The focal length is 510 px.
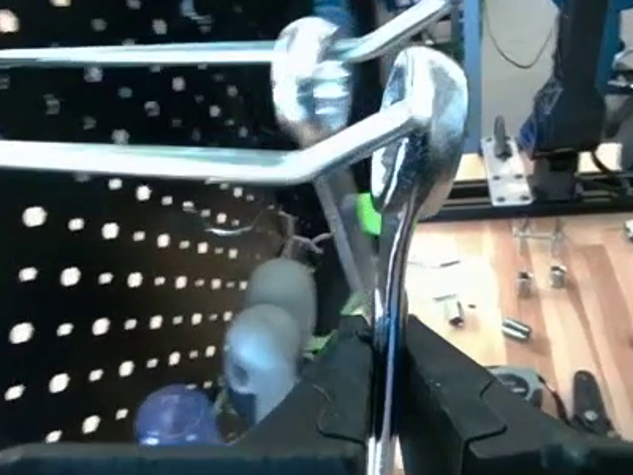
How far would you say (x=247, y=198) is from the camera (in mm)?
306

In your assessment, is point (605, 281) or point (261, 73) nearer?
point (261, 73)

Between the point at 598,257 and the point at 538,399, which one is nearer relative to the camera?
the point at 538,399

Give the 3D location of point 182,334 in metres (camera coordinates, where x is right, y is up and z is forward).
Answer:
(-0.064, -0.047, 0.248)

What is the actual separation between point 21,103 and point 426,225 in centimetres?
60.0

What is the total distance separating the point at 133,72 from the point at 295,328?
4.79 inches

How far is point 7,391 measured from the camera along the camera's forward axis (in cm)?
15.4

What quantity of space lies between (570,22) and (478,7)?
1.313m

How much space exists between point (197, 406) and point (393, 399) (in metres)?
0.090

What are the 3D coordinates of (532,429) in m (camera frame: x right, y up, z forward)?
(0.026, -0.023, 0.061)

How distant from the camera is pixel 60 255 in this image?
0.174 metres

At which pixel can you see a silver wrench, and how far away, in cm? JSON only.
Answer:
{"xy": [396, 200], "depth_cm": 8.5}

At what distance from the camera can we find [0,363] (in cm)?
15.1

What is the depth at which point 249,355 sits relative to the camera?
169 mm

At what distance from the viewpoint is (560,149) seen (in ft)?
2.029

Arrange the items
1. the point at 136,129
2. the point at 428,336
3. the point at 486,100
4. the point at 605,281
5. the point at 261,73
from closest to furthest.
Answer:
1. the point at 428,336
2. the point at 136,129
3. the point at 261,73
4. the point at 605,281
5. the point at 486,100

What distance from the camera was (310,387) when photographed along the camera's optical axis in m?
0.073

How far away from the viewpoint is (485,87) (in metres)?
2.258
